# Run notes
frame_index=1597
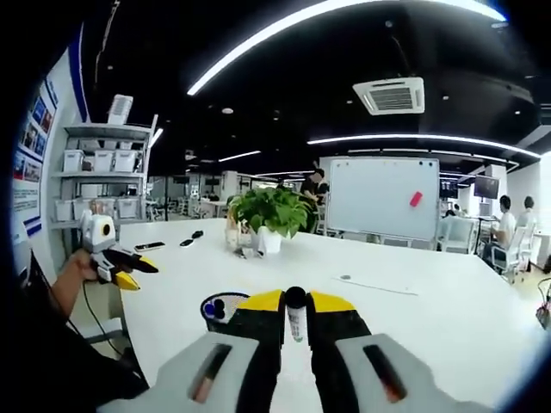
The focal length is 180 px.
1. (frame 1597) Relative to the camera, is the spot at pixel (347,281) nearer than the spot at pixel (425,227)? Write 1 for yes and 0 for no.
1
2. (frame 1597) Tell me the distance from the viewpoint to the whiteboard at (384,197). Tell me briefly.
The depth is 1231 mm.
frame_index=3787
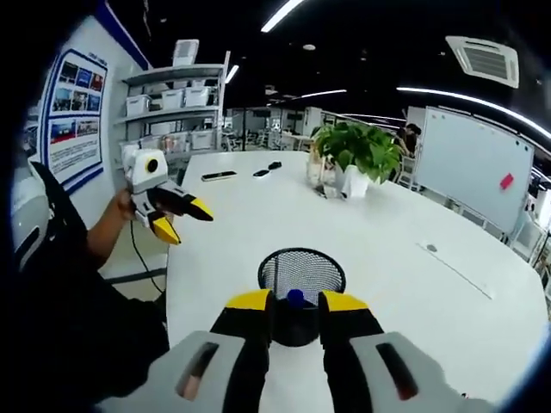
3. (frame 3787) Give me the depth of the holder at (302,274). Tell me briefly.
Estimated at 207 mm.
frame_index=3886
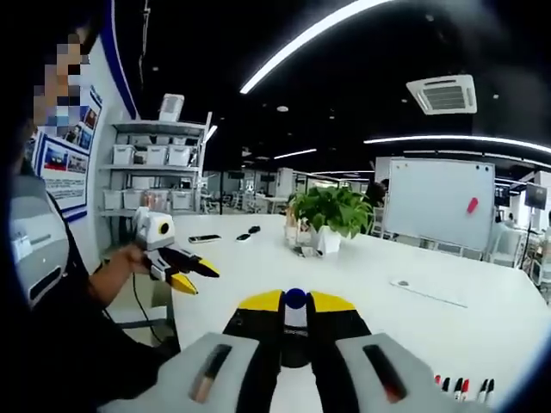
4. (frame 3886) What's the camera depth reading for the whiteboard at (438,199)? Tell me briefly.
Close to 972 mm.
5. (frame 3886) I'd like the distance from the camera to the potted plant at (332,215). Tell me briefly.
That's 718 mm.
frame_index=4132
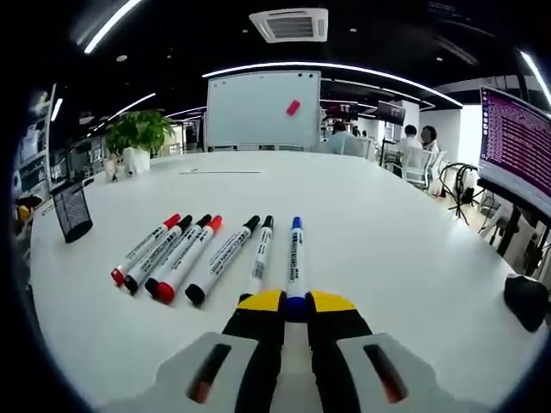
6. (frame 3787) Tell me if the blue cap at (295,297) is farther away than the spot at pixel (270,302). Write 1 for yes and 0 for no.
1
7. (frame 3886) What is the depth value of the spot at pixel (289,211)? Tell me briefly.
The camera is 933 mm from the spot at pixel (289,211).
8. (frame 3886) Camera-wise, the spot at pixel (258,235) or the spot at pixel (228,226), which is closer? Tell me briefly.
The spot at pixel (258,235) is nearer.
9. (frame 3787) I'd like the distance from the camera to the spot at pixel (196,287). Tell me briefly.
Roughly 246 mm from the viewpoint.
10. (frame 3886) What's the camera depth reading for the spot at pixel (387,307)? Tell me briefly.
Close to 355 mm.
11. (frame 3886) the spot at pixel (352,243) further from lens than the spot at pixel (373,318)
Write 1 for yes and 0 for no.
1
